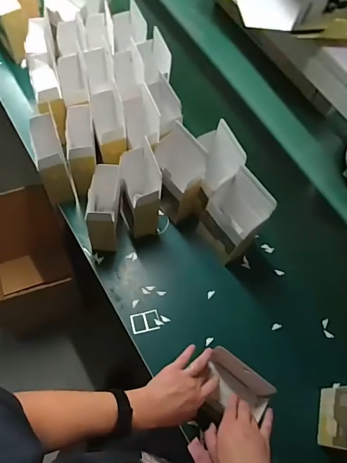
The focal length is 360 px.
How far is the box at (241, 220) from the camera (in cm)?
85.4
